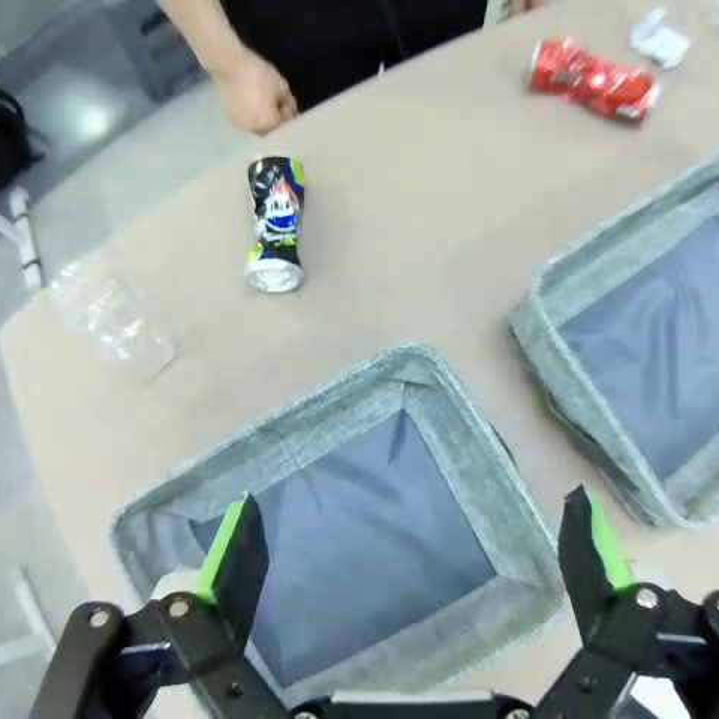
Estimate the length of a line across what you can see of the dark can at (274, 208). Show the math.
True span ~ 12.0 cm
Opposite edges: (273, 292), (276, 156)
Apparent span = sqrt((276 - 273)**2 + (292 - 156)**2) = 136 px
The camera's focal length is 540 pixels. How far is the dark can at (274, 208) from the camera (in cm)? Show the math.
Distance from the camera = focal length * true span / apparent span = 540 * 12.0 / 136 = 47.6 cm
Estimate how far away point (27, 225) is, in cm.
157.9
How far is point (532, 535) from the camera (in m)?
0.385
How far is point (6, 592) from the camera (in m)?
1.309
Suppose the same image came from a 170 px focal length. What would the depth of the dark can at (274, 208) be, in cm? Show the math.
Distance from the camera = focal length * true span / apparent span = 170 * 12.0 / 136 = 15.0 cm
